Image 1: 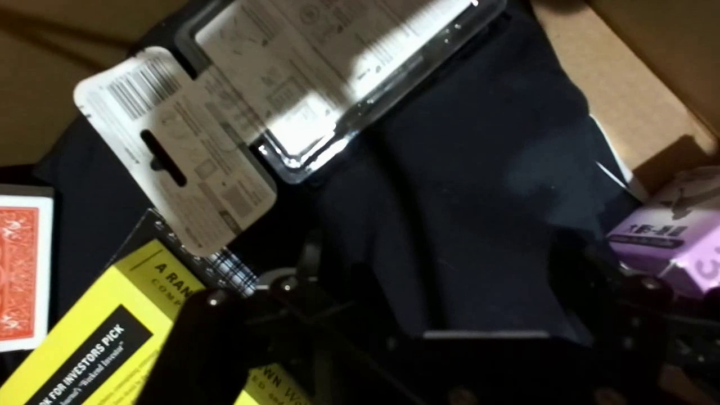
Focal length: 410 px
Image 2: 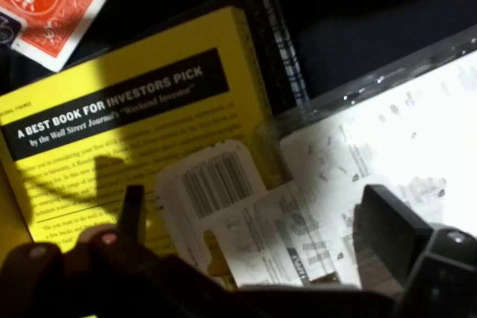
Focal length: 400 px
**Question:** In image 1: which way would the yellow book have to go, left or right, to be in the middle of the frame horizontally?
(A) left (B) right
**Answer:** B

